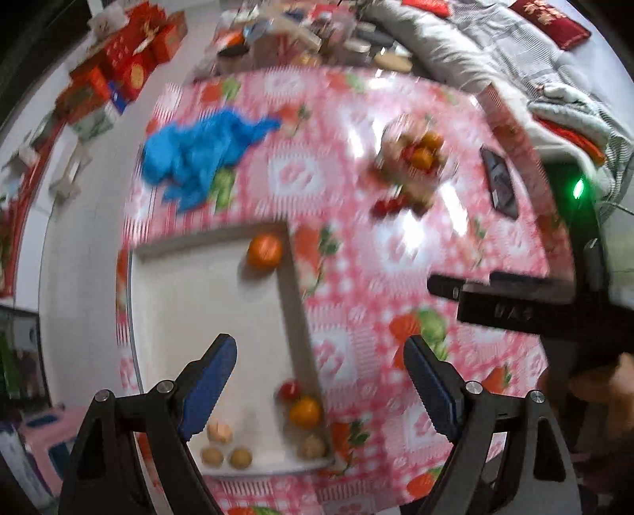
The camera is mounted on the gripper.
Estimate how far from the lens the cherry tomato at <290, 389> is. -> 0.237 metres
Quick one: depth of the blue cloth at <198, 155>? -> 0.282 metres
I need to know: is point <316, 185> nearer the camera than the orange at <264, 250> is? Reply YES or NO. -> NO
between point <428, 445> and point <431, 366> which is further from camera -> point <428, 445>
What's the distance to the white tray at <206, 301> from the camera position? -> 0.264 metres
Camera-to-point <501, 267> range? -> 0.319 metres
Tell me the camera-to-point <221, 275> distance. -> 0.273 metres
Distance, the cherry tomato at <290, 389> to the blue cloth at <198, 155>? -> 0.321 metres
